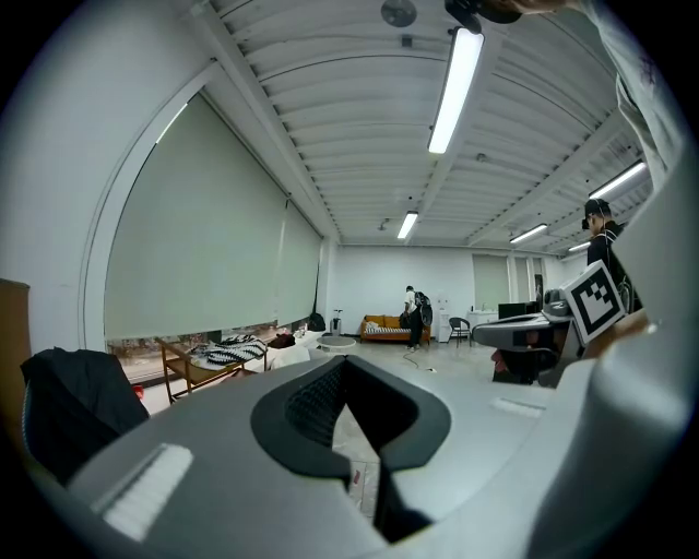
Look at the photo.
In this picture, how far from the camera is the spot at 489,281? I need it in metres. A rough figure will do.
Approx. 4.1m
In this picture, how far from the camera is the spot at 202,264? I need it in metres. A rough figure will do.
Approx. 1.0m
In this picture, how far from the camera is the spot at 285,229? I need it in metres. A rough figure will do.
Approx. 2.3m
In this picture, how far from the camera is the spot at 389,131? I need it in metres. A rough figure will do.
Approx. 1.4m
In this picture, how far from the camera is the spot at 437,300? I need it in metres. A rough figure will do.
Approx. 4.1m
